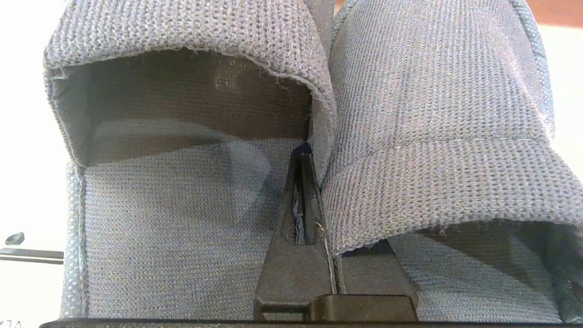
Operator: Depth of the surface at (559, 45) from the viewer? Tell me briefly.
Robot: Along the camera's viewing axis, the surface at (559, 45) is 65.7 cm out.
